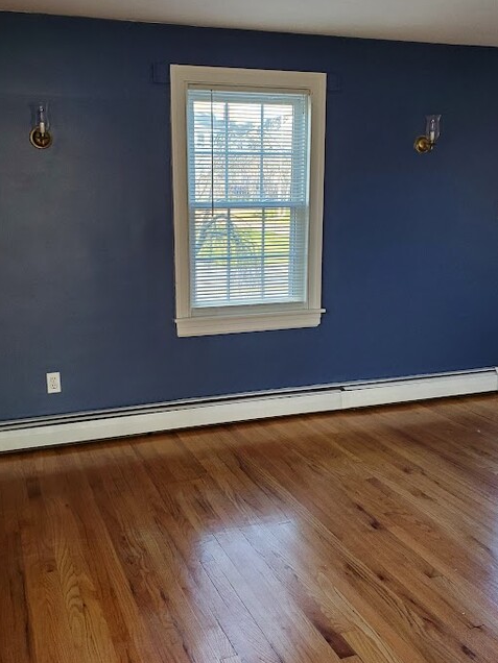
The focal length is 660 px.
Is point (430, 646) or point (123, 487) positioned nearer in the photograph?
point (430, 646)

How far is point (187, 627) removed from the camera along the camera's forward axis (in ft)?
7.15

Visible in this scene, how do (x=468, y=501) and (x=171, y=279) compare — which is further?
(x=171, y=279)

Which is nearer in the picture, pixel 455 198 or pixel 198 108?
pixel 198 108

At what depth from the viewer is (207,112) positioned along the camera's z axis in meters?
3.62

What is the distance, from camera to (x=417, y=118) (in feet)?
13.3

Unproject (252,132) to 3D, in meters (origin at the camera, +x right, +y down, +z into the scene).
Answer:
(0.02, -1.13, 3.73)

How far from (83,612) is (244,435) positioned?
1.73 meters

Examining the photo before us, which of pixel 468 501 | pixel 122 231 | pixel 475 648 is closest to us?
pixel 475 648

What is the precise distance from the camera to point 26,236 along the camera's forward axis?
3426mm

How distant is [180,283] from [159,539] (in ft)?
5.00

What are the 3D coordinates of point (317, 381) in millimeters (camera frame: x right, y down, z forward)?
(438, 314, 4198)

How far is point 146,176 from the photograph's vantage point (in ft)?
11.7

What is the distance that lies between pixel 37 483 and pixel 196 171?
1.85 m

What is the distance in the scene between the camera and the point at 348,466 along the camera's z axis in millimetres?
3427

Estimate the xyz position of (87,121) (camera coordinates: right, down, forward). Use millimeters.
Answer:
(-843, -1096, 3414)

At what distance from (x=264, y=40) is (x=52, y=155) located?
1340mm

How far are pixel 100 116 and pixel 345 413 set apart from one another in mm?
2292

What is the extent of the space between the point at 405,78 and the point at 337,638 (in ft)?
10.5

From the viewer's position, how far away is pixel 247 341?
3.98 meters

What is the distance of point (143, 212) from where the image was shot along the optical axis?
361cm

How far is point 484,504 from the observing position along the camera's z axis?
3.02m

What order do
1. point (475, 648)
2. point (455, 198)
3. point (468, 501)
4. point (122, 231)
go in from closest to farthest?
point (475, 648) → point (468, 501) → point (122, 231) → point (455, 198)
